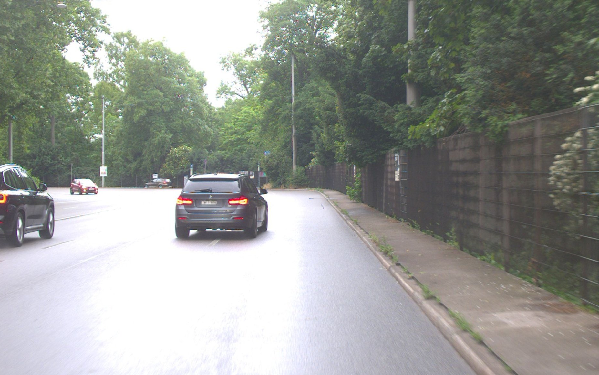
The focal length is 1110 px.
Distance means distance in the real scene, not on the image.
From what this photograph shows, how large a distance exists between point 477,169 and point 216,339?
28.2ft

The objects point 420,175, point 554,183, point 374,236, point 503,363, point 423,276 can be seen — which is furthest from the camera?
point 420,175

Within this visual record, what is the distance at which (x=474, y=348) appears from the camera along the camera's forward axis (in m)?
8.89

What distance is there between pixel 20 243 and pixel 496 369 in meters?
14.9

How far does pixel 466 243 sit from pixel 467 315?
8594 millimetres

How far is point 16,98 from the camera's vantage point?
245ft

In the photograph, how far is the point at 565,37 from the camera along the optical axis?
1571 centimetres

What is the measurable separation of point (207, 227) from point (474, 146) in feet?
25.9

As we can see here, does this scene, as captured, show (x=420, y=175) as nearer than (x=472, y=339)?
No

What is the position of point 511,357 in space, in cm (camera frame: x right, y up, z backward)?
(158, -126, -828)

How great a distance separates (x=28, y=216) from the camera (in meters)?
21.1

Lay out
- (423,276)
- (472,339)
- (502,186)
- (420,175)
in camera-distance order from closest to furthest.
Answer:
(472,339)
(423,276)
(502,186)
(420,175)

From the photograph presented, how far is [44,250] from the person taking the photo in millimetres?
20725

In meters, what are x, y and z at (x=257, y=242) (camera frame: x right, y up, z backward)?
(-0.88, -1.13, -23.05)

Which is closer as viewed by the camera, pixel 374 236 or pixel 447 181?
pixel 447 181

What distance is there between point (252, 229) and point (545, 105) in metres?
10.2

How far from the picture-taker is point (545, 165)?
1253 centimetres

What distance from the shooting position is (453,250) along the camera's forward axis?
1828 centimetres

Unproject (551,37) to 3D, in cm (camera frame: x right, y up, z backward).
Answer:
(348, 206, -1532)

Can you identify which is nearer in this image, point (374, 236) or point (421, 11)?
point (374, 236)

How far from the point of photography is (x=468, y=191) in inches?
735

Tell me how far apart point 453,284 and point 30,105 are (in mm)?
69253

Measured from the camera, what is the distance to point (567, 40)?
1522cm
